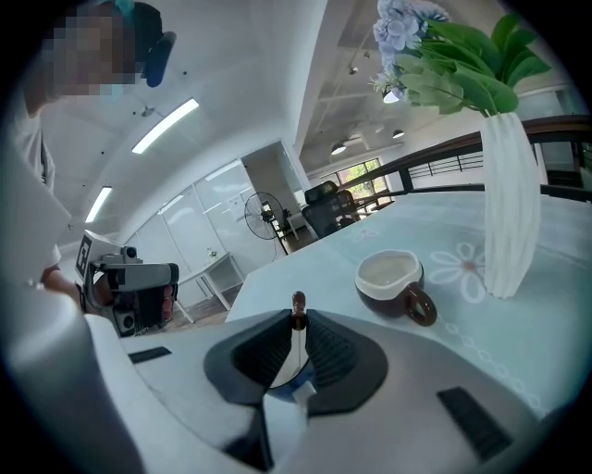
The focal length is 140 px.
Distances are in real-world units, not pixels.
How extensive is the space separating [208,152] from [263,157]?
1228 mm

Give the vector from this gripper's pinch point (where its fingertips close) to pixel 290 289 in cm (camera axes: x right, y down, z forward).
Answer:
(-1.3, 8.6, 26.4)

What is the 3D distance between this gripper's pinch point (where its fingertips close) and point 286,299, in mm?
251

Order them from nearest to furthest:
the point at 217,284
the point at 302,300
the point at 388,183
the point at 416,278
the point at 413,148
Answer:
the point at 302,300, the point at 416,278, the point at 217,284, the point at 413,148, the point at 388,183

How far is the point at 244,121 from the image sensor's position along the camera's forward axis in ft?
7.394

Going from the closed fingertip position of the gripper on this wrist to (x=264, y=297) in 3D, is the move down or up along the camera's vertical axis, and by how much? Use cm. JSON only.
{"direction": "down", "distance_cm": 12.1}

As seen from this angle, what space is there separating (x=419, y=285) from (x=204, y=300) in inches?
147.76

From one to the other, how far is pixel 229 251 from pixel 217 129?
8.467 ft

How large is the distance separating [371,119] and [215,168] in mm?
5810

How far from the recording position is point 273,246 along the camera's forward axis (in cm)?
280.3

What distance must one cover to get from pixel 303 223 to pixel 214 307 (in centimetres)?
390.7

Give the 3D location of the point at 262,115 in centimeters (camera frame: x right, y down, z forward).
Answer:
(-73.2, -252.6, 226.7)

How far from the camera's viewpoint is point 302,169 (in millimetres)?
2630

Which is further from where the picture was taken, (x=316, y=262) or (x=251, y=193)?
(x=251, y=193)

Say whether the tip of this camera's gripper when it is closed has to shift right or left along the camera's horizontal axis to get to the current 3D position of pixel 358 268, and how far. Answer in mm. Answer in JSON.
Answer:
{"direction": "right", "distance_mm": 103}

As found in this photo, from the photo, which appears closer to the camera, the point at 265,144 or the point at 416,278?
the point at 416,278

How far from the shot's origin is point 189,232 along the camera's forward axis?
100.55 inches

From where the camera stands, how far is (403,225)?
397 millimetres

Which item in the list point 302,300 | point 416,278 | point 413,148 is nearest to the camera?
point 302,300

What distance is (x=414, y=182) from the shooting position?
4774 millimetres

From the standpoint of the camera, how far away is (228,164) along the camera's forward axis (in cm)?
243.8

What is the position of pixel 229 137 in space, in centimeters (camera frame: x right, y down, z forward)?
(-137.5, -204.3, 229.6)

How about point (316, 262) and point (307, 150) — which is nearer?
point (316, 262)

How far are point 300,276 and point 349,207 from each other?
108.4 cm

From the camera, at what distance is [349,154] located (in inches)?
186.86

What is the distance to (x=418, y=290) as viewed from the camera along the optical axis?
0.126 meters

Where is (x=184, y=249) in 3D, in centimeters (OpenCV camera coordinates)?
(-250.8, 23.9, 259.1)
